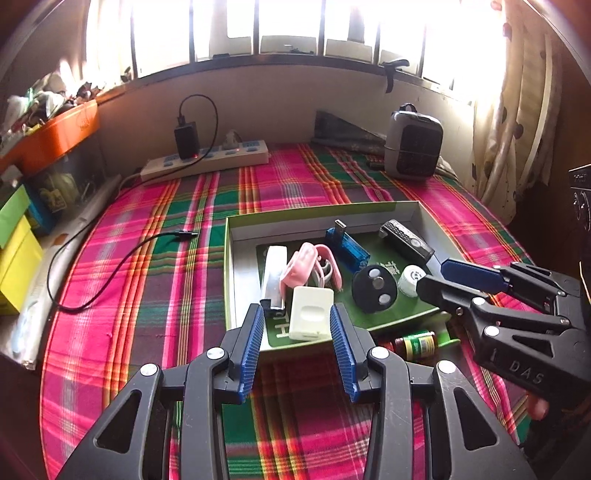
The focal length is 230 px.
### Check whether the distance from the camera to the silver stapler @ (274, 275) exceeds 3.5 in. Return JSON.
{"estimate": true}

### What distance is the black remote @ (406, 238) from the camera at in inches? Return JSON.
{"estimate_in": 9.1}

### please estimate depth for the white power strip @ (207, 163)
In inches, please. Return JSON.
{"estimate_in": 14.7}

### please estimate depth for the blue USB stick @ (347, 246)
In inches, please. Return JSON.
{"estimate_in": 8.7}

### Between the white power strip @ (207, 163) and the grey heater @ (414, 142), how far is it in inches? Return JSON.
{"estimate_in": 14.7}

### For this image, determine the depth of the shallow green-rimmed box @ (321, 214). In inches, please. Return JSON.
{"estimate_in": 9.8}

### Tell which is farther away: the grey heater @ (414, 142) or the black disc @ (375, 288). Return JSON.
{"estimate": "grey heater"}

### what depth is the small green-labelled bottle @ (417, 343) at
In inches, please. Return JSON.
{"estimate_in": 5.5}

